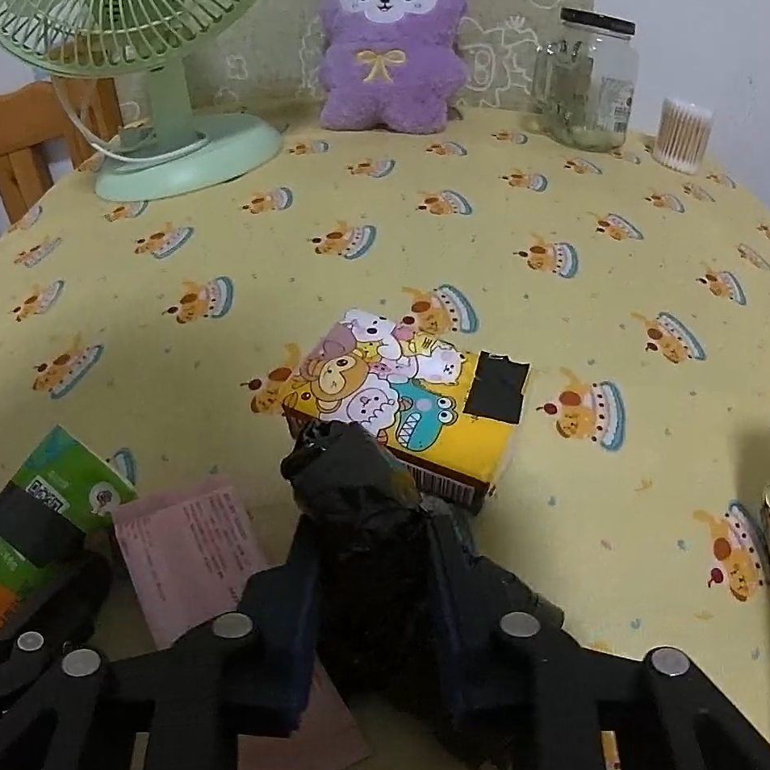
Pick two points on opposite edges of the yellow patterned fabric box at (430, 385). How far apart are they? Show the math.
Real span ≈ 7.3 cm
Opposite edges: (323, 338), (518, 424)
Span in the image = √((518 - 323)² + (424 - 338)²) = 213 px
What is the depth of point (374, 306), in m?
0.23
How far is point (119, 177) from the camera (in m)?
0.34
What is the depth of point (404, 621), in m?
0.11
